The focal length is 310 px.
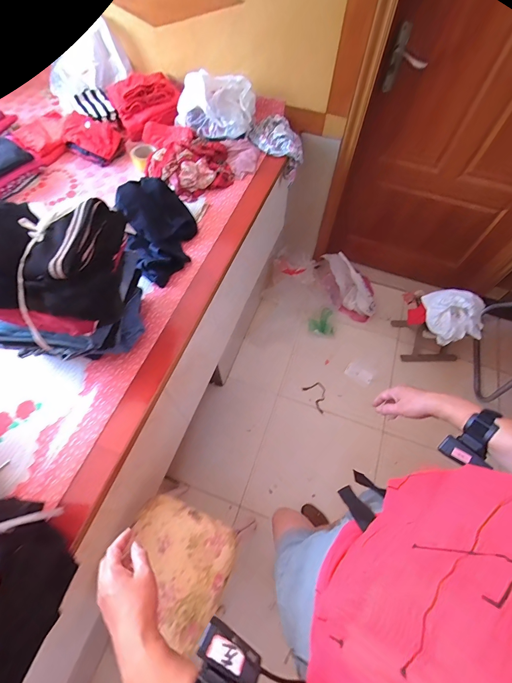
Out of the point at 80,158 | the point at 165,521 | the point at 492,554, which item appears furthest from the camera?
the point at 80,158

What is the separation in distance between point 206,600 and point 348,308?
132.1 centimetres

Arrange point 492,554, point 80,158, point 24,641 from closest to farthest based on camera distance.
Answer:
1. point 492,554
2. point 24,641
3. point 80,158

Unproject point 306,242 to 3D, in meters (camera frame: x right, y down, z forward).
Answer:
(0.263, -0.514, 1.613)

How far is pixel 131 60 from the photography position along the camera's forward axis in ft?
3.79

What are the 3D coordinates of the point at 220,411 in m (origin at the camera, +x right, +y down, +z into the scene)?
(-0.162, 0.325, 1.429)

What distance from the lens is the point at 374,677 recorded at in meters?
0.19

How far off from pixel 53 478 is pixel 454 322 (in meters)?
1.46

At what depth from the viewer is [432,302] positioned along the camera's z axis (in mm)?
1295

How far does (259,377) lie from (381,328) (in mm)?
684

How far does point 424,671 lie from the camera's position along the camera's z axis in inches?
6.64

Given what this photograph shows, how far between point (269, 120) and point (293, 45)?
0.22m

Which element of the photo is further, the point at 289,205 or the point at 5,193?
the point at 289,205

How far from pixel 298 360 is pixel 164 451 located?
0.77 metres

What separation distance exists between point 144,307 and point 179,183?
18.19 inches

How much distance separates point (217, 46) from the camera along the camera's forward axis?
108.0 centimetres

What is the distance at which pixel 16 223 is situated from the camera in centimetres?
55.4

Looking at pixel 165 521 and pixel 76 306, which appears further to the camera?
pixel 165 521

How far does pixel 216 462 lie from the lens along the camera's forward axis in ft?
4.32

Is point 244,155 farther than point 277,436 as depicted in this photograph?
No

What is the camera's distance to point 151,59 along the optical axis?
45.23 inches

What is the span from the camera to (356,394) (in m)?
1.47

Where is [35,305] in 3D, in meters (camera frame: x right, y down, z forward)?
(-0.387, -0.062, 0.542)
